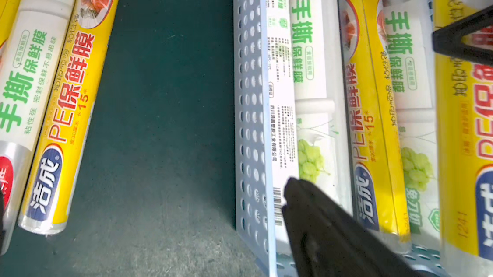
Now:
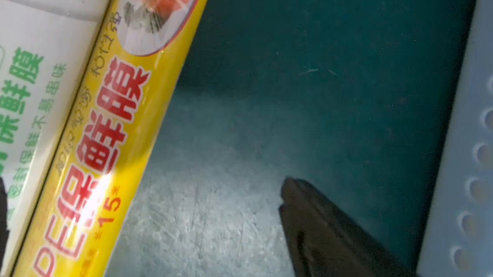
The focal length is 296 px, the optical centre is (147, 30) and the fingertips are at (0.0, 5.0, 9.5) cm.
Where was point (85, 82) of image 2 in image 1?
[65, 46]
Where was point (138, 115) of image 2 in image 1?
[92, 54]
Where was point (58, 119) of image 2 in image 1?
[54, 63]
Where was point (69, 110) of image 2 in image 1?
[59, 59]
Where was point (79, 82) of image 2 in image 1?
[62, 46]
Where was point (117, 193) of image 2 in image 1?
[86, 92]
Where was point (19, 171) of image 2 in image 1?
[38, 88]
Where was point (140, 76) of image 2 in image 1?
[90, 37]
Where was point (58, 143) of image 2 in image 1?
[55, 74]
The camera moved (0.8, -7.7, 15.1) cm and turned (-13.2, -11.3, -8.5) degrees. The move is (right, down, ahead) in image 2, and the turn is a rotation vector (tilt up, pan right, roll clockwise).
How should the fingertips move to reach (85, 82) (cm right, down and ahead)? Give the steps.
Match in image 1: (65, 46)
Lens distortion: small
Corrected for the turn = (65, 46) rotated by (13.2, 11.3, 8.5) degrees = (128, -30)
Parallax in y = -30 − 82 = -112 px
Pixels from centre = -30 − 30 = -60 px
Depth = (focal length × move down − pixels from centre × move ahead) ÷ parallax = (296 × (-7.7) − (-60) × 15.1) ÷ (-112) = (-2279.2 − (-906)) ÷ (-112) = -1373.2 ÷ (-112) = 12.3 cm
Right of the camera ≈ -2.6 cm
Down from the camera ≈ 2.0 cm
From the fingertips = (right, down, depth) − fingertips = (-2.6, 2.0, 12.3) − (0.0, 5.0, 9.5) = (-2.6, -3.0, 2.8) cm
Between the fingers? no
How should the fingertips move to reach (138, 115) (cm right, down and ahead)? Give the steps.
Match in image 1: (92, 54)
Lens distortion: small
Corrected for the turn = (92, 54) rotated by (13.2, 11.3, 8.5) degrees = (153, -18)
Parallax in y = -18 − 115 = -133 px
Pixels from centre = -18 − 30 = -48 px
Depth = (focal length × move down − pixels from centre × move ahead) ÷ parallax = (296 × (-7.7) − (-48) × 15.1) ÷ (-133) = (-2279.2 − (-724.8)) ÷ (-133) = -1554.4 ÷ (-133) = 11.7 cm
Right of the camera ≈ -0.4 cm
Down from the camera ≈ 3.1 cm
From the fingertips = (right, down, depth) − fingertips = (-0.4, 3.1, 11.7) − (0.0, 5.0, 9.5) = (-0.4, -1.9, 2.2) cm
Between the fingers? no
